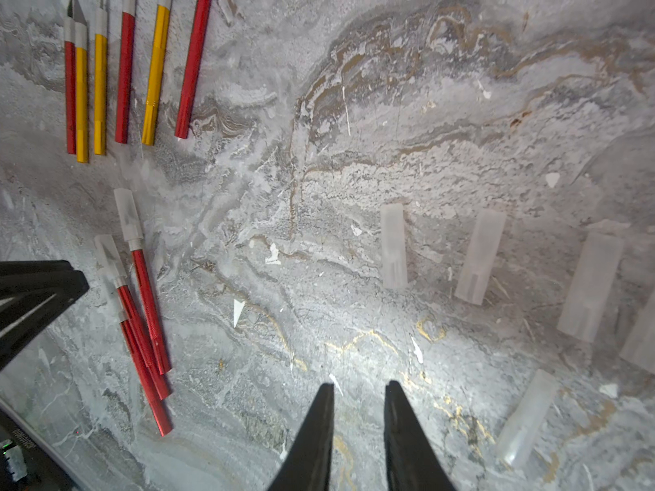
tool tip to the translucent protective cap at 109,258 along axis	0.144 m.
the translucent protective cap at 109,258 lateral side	Left.
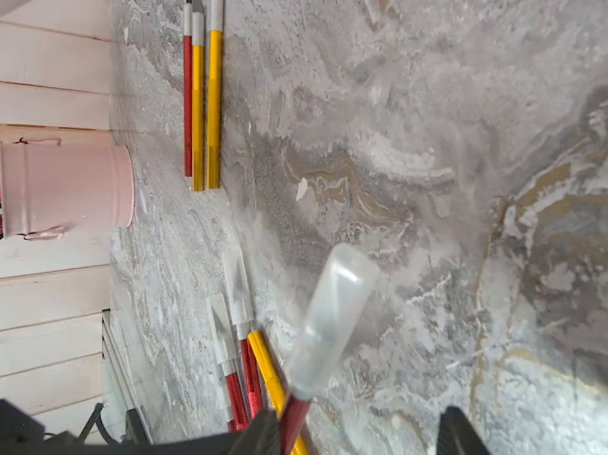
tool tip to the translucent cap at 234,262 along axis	0.147 m.
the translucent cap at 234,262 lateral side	Left.
